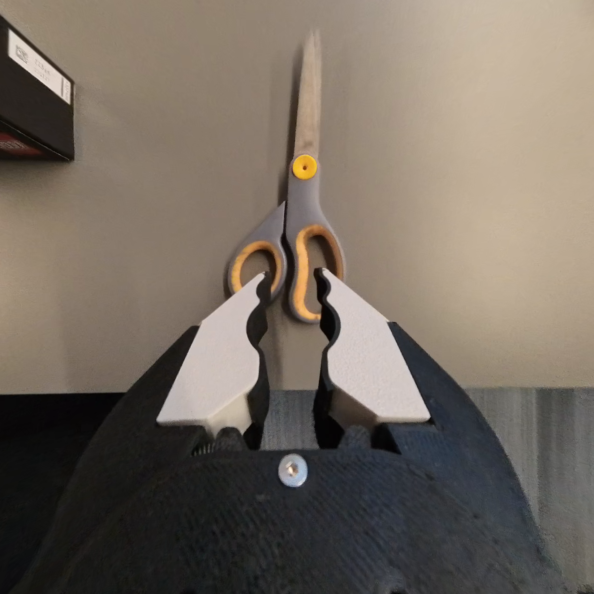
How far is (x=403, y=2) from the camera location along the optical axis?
176mm

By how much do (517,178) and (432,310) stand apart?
10.9cm

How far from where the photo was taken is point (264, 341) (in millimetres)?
191

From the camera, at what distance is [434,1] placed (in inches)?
6.89

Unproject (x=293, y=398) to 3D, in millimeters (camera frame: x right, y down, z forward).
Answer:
(-12, 387, 945)

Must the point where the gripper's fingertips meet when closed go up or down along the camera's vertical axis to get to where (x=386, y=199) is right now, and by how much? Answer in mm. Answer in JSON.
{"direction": "up", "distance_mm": 58}

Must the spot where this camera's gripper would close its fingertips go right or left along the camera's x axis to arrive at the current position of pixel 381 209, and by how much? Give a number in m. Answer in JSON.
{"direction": "right", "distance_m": 0.063}

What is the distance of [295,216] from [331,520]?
163mm

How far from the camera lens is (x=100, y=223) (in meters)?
0.196

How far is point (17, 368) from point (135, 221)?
15.7 centimetres

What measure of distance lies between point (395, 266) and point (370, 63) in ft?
0.482

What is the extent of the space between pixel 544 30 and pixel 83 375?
0.422m

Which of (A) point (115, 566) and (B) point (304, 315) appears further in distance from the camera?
(B) point (304, 315)

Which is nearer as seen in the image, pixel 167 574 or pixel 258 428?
pixel 167 574

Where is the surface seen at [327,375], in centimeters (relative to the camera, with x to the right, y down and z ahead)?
(0.9, 2.4, 7.5)

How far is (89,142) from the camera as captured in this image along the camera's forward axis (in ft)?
0.637

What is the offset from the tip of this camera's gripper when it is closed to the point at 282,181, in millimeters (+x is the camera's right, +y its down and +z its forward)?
(-9, -73, 33)

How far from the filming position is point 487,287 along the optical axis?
179 millimetres

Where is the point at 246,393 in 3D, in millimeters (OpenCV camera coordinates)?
(-14, 27, 69)

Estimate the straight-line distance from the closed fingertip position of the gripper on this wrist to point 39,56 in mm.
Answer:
227

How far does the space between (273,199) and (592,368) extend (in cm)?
25.6

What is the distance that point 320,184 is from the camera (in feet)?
0.604

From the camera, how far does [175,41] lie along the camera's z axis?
187 millimetres

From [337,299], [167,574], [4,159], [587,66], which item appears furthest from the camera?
[4,159]

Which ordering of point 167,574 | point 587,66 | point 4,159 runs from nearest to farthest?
point 167,574, point 587,66, point 4,159

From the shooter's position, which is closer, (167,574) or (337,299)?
(167,574)

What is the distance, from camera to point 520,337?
7.00 inches
